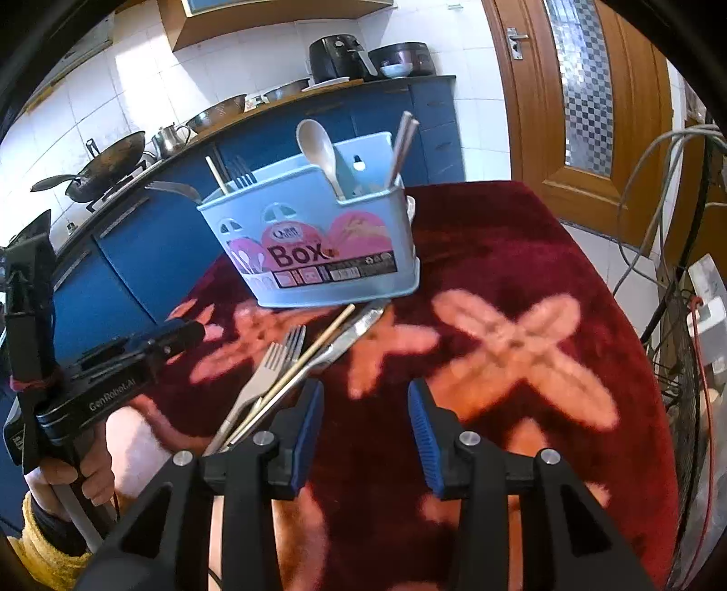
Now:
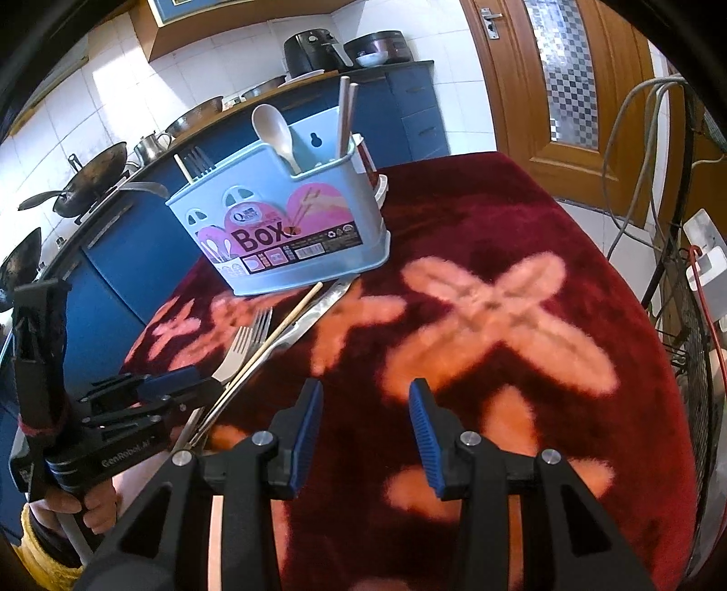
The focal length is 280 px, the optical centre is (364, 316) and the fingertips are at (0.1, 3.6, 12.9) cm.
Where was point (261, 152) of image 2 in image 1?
[310, 173]
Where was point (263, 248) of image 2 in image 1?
[298, 266]
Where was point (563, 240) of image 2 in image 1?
[579, 282]
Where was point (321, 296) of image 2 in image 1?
[354, 319]
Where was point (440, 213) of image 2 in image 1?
[465, 244]
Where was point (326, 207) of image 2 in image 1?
[367, 235]
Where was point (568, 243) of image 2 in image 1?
[583, 285]
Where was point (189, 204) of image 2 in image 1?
[224, 213]
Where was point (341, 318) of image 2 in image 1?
[376, 344]
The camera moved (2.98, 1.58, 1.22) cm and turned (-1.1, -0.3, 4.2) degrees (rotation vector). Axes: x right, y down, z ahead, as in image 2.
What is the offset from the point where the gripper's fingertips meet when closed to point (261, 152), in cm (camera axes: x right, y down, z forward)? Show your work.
Same point in image 1: (310, 173)
Lens distortion: too large to triangulate
Estimated depth ~ 17.1 cm
Right of the camera ~ -7.6 cm
Down from the camera ~ -12.2 cm
Offset = (right, down, depth) - fingertips = (-7.6, -12.2, 17.1) - (0.1, 3.6, 12.9) = (-7.7, -15.8, 4.2) cm
Between the fingers? no
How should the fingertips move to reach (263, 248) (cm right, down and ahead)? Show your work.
Same point in image 1: (298, 266)
Lens distortion: too large to triangulate
Estimated depth ~ 24.4 cm
Right of the camera ~ -9.4 cm
Down from the camera ~ -6.3 cm
Offset = (right, down, depth) - fingertips = (-9.4, -6.3, 24.4) - (0.1, 3.6, 12.9) = (-9.5, -9.9, 11.5) cm
Between the fingers? no
